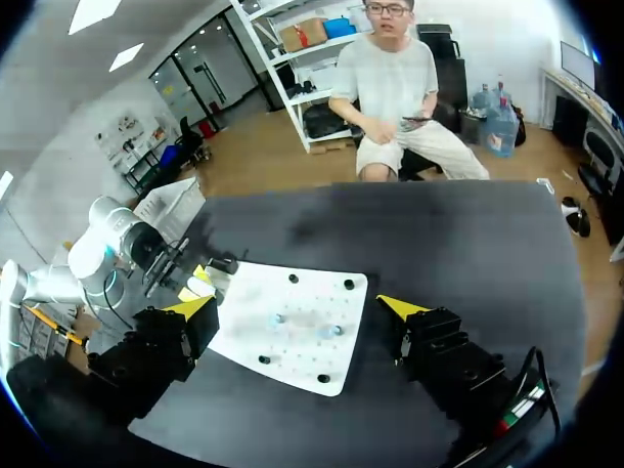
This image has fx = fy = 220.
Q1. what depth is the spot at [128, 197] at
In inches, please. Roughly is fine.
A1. 118

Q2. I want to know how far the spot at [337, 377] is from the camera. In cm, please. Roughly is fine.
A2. 20

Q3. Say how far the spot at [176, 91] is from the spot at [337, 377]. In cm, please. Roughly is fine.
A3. 561

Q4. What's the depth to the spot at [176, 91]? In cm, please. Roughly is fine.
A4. 342

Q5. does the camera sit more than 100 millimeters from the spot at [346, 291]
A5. Yep.

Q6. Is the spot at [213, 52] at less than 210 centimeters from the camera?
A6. Nope.

